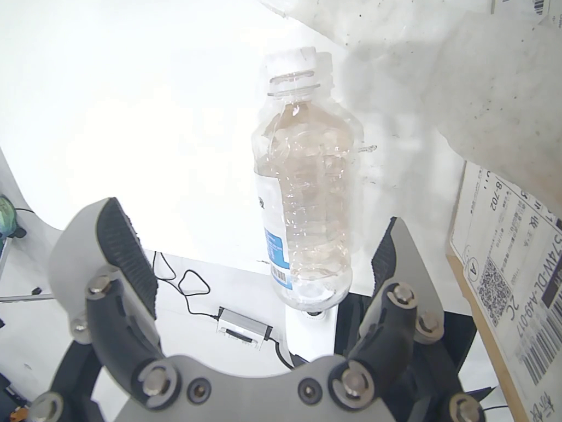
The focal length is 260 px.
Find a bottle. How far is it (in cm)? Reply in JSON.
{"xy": [302, 146], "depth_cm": 15.3}
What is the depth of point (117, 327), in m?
0.070
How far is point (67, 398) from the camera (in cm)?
6.3
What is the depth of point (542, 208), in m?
0.098
